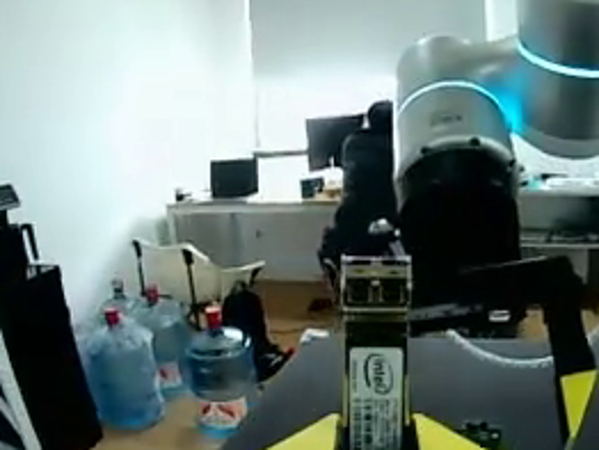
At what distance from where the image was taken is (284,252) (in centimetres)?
344.0

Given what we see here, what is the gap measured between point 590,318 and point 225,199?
2.232 meters

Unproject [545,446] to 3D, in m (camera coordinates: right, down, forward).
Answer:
(0.254, 0.238, 0.422)

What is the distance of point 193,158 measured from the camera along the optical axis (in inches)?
124.75

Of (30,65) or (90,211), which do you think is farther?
(90,211)

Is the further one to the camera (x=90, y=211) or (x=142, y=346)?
(x=90, y=211)

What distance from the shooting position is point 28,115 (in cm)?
189.3

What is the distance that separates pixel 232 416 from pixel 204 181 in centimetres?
195.7

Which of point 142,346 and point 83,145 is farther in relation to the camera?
point 83,145

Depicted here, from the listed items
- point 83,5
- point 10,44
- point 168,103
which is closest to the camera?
point 10,44

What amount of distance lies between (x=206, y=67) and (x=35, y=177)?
168.2 centimetres

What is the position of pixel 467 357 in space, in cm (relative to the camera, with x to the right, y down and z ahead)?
(24.0, 19.3, 64.7)

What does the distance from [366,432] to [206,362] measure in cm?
163.1

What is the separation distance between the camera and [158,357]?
1942 millimetres

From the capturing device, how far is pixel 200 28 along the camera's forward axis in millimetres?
3146

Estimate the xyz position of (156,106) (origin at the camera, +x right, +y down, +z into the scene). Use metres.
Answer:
(-0.883, -0.716, 2.783)

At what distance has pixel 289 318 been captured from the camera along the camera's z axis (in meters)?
2.870

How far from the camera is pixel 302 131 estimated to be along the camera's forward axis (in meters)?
3.229

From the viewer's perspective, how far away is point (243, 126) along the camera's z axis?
11.035 feet

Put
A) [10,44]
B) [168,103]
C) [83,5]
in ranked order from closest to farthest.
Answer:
[10,44] → [83,5] → [168,103]

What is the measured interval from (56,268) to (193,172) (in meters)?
1.689

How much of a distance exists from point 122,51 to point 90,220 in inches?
37.39

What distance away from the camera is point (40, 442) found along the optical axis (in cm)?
139.2
